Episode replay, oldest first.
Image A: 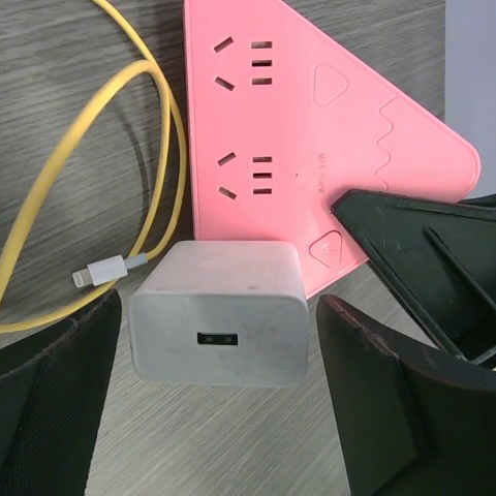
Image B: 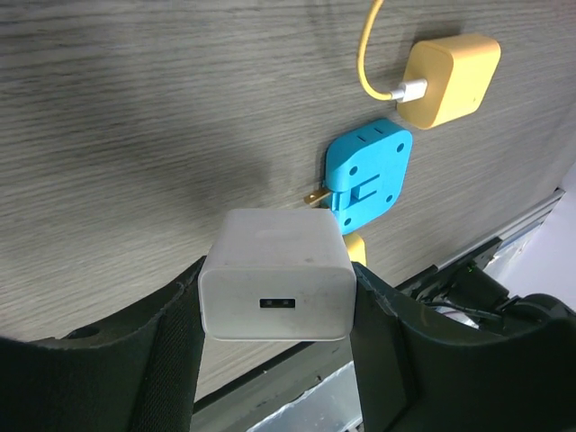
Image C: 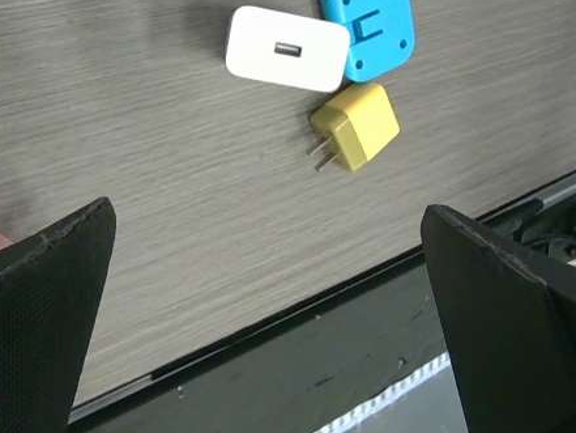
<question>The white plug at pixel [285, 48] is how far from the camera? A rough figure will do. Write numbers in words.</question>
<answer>Nine inches</answer>
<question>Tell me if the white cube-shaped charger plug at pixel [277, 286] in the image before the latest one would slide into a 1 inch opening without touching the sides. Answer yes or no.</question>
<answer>No</answer>
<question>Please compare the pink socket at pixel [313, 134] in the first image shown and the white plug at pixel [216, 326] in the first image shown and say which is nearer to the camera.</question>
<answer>The white plug</answer>
